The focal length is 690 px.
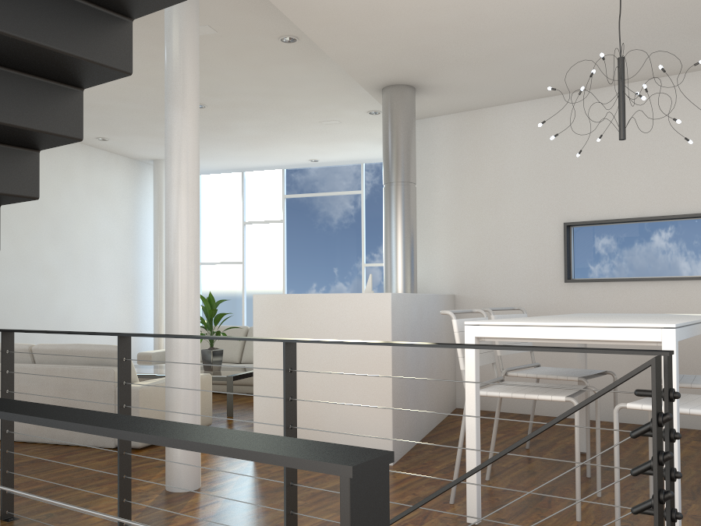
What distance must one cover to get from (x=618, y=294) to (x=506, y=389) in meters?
2.07

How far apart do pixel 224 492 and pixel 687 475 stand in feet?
6.80

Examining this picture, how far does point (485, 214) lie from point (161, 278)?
4.16 metres

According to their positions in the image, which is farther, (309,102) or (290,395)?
(309,102)

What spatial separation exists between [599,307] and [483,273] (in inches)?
33.7

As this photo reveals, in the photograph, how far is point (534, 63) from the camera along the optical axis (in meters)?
4.12

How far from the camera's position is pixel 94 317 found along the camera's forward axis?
7103mm

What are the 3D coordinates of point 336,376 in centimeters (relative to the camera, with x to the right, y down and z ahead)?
(-7, 57, 345)

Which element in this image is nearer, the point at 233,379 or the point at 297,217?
the point at 233,379

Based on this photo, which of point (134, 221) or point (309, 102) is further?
point (134, 221)

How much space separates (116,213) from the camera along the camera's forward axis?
7.49 meters

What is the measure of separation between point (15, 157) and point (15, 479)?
5.38 ft

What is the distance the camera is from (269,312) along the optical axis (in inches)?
141

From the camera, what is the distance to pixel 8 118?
6.67 ft

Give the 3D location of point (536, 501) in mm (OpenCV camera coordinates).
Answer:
(740, 952, 2724)

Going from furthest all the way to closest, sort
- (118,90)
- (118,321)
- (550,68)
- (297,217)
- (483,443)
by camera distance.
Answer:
(297,217)
(118,321)
(118,90)
(550,68)
(483,443)

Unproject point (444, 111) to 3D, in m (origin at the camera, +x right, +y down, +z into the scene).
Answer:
(0.69, -1.12, 5.16)

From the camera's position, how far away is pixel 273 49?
4.44 metres

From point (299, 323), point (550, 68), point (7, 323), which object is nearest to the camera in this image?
point (299, 323)

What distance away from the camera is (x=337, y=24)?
352 cm

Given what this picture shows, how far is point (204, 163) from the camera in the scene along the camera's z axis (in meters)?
8.05

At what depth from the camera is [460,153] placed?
16.9 ft

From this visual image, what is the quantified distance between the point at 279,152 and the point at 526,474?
5094 mm
